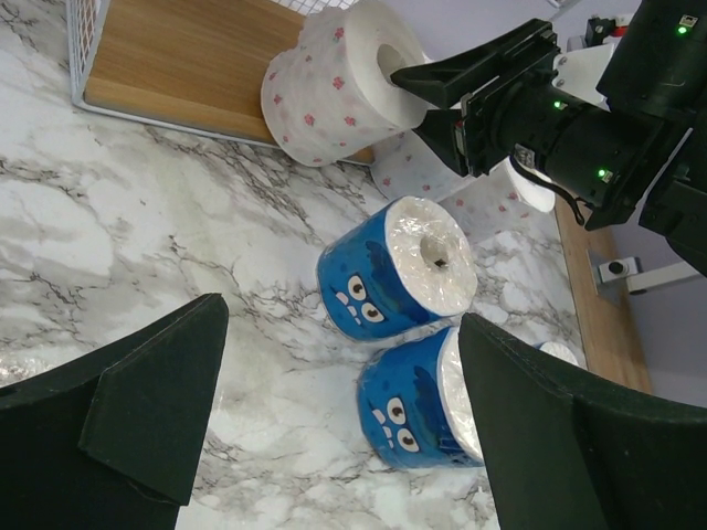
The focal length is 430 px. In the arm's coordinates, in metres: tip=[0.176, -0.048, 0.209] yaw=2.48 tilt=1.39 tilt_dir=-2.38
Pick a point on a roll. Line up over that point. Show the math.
Roll: pixel (329, 99)
Going straight down, the gripper lands at: (163, 402)
Gap right in the image ~ 0.060 m
Gap up in the image ~ 0.237 m
Image right, in the arm's axes = (cos(yaw), sin(yaw)) = (cos(2.48), sin(2.48)) = (-0.789, 0.614)
Image up, in the arm's axes = (-sin(yaw), cos(yaw)) = (-0.614, -0.789)
Move = gap right * image right + gap up * image up = 0.060 * (-0.789, 0.614) + 0.237 * (-0.614, -0.789) = (-0.193, -0.150) m
Goal = tip + move = (0.176, -0.048) + (-0.193, -0.150) = (-0.017, -0.198) m
Length of the move = sqrt((-0.193)**2 + (-0.150)**2) = 0.244 m
Lined up before moving (within 0.02 m)? 0.244 >= 0.02, so no
